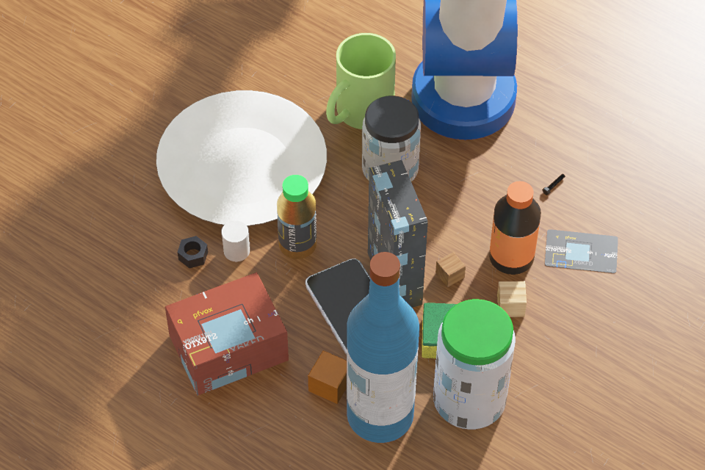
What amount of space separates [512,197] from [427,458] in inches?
12.27

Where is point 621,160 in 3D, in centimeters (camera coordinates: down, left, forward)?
(-9.3, -33.7, 221.5)

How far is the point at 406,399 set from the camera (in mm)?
1928

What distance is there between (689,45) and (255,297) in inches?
27.88

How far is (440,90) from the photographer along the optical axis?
2.220 m

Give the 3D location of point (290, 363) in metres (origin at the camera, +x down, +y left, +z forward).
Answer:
(0.148, 0.072, 2.044)

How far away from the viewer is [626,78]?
90.22 inches

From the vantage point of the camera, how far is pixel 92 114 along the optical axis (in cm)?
225.5

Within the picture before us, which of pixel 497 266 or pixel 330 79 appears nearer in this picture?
pixel 497 266

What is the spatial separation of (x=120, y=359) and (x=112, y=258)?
0.143 m

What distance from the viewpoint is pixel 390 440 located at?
1985 millimetres

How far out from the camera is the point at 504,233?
6.743 ft

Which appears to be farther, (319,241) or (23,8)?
(23,8)

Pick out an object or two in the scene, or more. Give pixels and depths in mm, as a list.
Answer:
- cube [450,269]: 2089 mm

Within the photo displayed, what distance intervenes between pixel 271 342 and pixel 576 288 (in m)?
0.379

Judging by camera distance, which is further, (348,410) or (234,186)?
(234,186)

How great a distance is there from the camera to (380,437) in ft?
6.478

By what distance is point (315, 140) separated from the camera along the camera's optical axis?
2.207 meters
